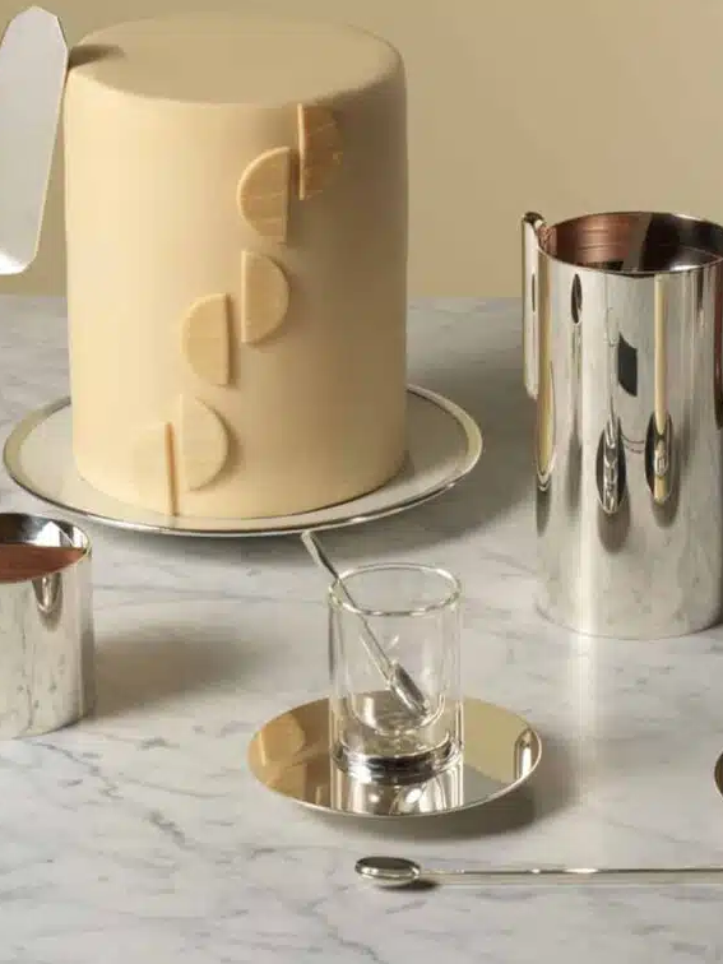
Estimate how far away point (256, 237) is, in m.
2.201
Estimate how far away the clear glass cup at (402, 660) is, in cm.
200.9
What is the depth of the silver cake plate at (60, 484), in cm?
227.5
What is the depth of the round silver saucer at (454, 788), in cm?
199.8
